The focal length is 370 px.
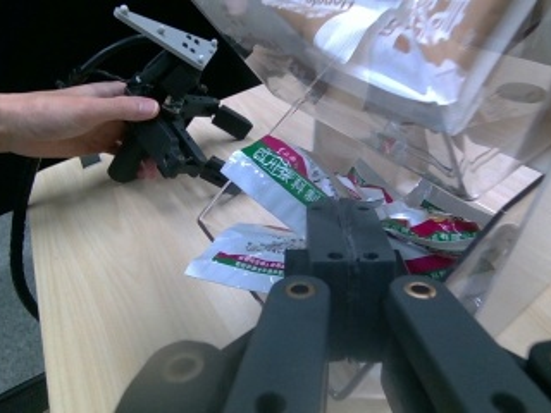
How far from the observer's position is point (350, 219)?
103 millimetres

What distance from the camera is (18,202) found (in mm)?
394

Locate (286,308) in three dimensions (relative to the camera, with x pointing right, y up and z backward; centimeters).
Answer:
(0.2, -1.8, -6.6)

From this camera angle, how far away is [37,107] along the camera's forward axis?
314 millimetres

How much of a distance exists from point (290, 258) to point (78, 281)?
0.272 metres

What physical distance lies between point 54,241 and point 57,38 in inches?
41.78

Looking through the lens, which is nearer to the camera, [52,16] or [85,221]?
[85,221]

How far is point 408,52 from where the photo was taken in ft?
0.298

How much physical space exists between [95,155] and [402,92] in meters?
0.440

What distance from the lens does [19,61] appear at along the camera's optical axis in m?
1.151

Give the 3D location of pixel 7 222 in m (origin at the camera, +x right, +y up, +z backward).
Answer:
(-1.081, -0.067, -1.589)

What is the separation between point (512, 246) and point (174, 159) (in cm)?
25.2

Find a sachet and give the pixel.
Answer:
(279, 183)

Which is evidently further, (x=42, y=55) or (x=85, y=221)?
(x=42, y=55)

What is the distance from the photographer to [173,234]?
13.03 inches

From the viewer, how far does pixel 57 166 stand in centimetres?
45.4

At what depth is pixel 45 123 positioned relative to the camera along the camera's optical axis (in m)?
0.317

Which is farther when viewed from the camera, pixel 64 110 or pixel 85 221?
pixel 85 221
